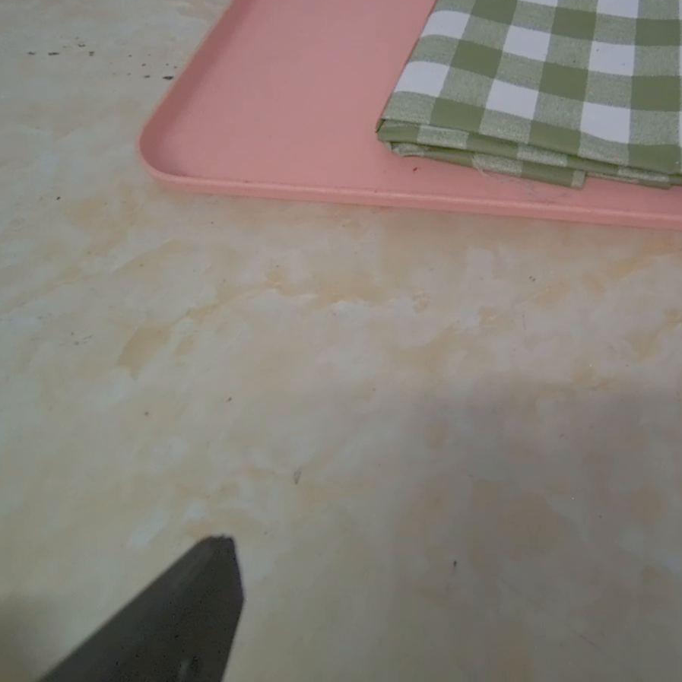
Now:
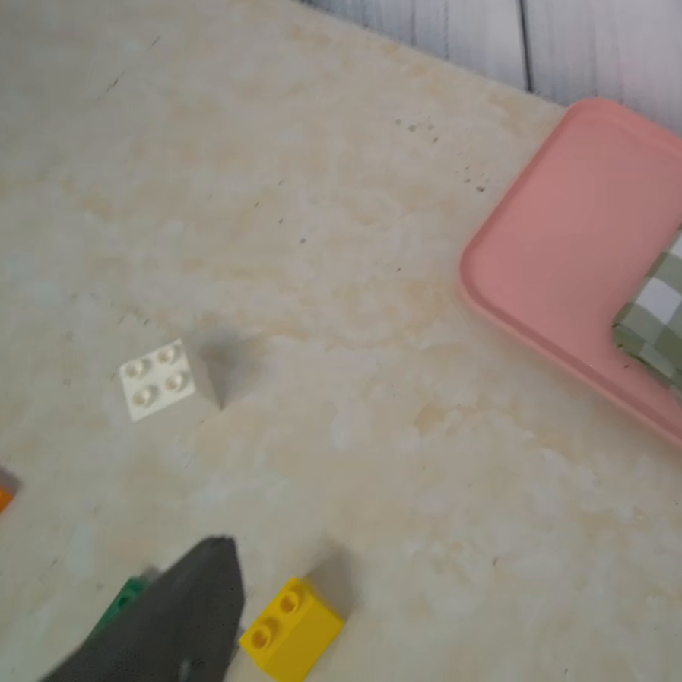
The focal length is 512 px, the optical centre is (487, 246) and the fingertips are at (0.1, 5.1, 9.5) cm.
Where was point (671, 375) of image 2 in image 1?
[466, 144]
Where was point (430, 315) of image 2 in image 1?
[120, 227]
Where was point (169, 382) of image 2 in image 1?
out of view
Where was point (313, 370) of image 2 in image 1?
out of view
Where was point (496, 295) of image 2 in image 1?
[211, 168]
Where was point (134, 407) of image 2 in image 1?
out of view
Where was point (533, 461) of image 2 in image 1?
[321, 324]
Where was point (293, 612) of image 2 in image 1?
out of view
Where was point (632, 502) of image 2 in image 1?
[476, 305]
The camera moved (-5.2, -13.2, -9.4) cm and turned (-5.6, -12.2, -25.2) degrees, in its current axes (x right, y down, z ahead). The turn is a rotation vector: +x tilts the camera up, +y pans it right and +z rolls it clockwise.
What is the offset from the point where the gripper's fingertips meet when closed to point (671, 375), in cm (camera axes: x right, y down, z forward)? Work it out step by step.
Match in image 1: (466, 144)
Lens distortion: small
Without the rotation = (466, 144) rotated by (5.6, 12.2, 25.2) degrees = (633, 114)
Parallax in y = 114 - 375 = -261 px
Pixels from centre = 114 - 246 = -132 px
Depth = (focal length × move down - pixels from centre × move ahead) / parallax = (512 × (-13.2) - (-132) × (-9.4)) / (-261) = (-6758.4 - 1240.8) / (-261) = -7999.2 / (-261) = 30.6 cm
Right of the camera ≈ 11.1 cm
Down from the camera ≈ 7.2 cm
From the fingertips = (right, down, depth) - fingertips = (11.1, 7.2, 30.6) - (0.1, 5.1, 9.5) = (11.0, 2.1, 21.1) cm
Between the fingers? no
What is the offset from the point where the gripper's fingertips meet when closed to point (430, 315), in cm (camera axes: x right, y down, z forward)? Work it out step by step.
Match in image 1: (120, 227)
Lens distortion: small
Without the rotation = (120, 227) rotated by (5.6, 12.2, 25.2) degrees = (304, 64)
Parallax in y = 64 - 315 = -251 px
Pixels from centre = 64 - 246 = -182 px
Depth = (focal length × move down - pixels from centre × move ahead) / parallax = (512 × (-13.2) - (-182) × (-9.4)) / (-251) = (-6758.4 - 1710.8) / (-251) = -8469.2 / (-251) = 33.7 cm
Right of the camera ≈ -3.7 cm
Down from the camera ≈ 4.2 cm
From the fingertips = (right, down, depth) - fingertips = (-3.7, 4.2, 33.7) - (0.1, 5.1, 9.5) = (-3.8, -0.9, 24.2) cm
Between the fingers? no
